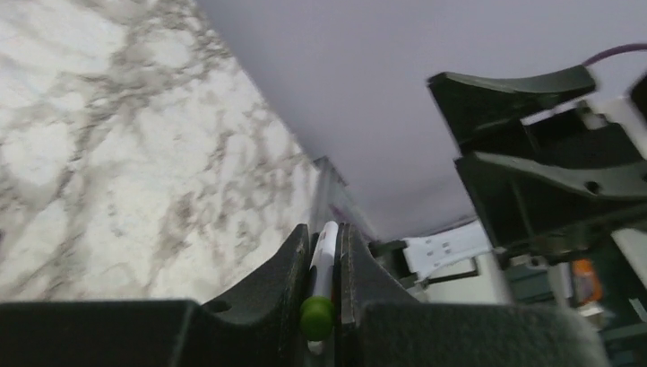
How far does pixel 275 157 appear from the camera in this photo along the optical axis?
645 millimetres

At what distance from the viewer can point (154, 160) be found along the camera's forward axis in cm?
41.5

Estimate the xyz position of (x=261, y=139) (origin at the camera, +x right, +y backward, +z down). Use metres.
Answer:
(-0.099, -0.628, -0.070)

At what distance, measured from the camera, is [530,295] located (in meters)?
2.302

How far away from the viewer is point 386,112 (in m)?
0.734

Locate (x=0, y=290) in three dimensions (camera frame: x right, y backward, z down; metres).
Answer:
(-0.208, -0.260, 0.069)

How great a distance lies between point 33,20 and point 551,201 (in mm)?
441

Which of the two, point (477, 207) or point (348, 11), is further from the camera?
point (348, 11)

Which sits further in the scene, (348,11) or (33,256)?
(348,11)

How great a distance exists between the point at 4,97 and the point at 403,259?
453 millimetres

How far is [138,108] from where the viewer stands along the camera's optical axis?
42.3 centimetres

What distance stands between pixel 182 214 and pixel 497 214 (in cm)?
31.8

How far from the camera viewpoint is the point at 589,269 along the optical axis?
2.424 metres

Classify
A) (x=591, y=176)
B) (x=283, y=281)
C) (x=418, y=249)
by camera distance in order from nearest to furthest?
1. (x=283, y=281)
2. (x=591, y=176)
3. (x=418, y=249)

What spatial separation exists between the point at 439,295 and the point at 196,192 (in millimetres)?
2398

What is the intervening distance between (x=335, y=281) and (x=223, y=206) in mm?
397

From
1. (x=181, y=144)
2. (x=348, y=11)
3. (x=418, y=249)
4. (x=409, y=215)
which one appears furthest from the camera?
(x=409, y=215)

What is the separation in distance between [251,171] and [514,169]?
42.5cm

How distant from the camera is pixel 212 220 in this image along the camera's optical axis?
459 millimetres

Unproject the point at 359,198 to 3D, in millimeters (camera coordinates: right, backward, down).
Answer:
(83, -880, 34)

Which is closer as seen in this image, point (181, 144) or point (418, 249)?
point (181, 144)

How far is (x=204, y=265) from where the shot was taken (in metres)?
0.421

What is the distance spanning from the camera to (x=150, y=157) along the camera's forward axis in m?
0.412
